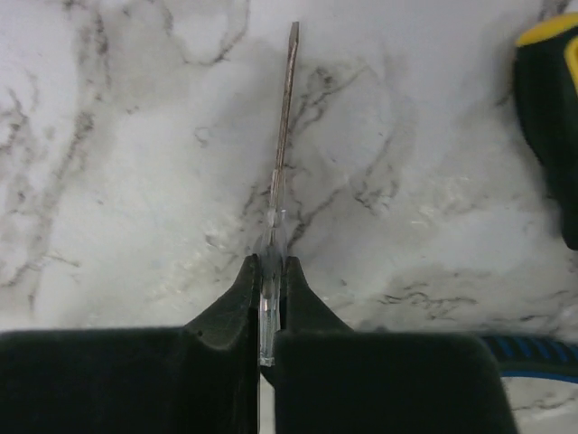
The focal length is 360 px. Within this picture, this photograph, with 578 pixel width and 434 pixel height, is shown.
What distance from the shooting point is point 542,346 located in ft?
0.510

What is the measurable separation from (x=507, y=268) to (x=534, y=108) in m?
0.068

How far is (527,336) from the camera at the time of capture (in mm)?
158

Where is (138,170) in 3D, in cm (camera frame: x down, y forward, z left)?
(-2.0, 14.6, 6.3)

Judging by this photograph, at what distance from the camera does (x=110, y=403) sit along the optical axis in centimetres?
3.0

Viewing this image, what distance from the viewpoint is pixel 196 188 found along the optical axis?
147 mm

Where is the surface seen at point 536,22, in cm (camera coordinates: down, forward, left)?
(-7.0, 12.3, -8.6)

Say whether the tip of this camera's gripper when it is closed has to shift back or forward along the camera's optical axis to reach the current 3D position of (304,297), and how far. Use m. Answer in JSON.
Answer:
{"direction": "back", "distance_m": 0.050}

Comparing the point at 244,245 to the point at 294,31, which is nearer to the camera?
the point at 294,31

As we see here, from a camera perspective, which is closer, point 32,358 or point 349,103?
point 32,358

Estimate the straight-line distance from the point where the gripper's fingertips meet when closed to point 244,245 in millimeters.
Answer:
17

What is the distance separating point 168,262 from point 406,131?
114 mm

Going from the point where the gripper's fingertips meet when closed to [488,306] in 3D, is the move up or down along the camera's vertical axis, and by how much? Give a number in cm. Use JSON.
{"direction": "down", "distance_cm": 1.9}

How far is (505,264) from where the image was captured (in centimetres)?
15.0

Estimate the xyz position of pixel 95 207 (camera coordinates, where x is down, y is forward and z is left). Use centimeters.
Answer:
(-0.5, 15.1, 8.4)

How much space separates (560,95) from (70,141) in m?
0.178

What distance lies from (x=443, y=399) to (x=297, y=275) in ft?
0.301

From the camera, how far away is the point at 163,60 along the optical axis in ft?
0.437

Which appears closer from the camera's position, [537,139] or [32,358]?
[32,358]

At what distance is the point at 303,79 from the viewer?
133 millimetres

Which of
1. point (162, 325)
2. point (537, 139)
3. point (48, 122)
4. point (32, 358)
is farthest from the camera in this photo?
point (162, 325)

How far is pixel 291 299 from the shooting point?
9.7cm

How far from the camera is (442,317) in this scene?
0.158 m

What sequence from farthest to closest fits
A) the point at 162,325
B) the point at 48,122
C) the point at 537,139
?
1. the point at 162,325
2. the point at 48,122
3. the point at 537,139

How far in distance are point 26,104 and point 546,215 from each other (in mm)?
215

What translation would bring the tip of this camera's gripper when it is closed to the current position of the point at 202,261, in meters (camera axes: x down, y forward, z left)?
(-0.001, 0.007, 0.033)

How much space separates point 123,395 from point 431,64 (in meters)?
0.139
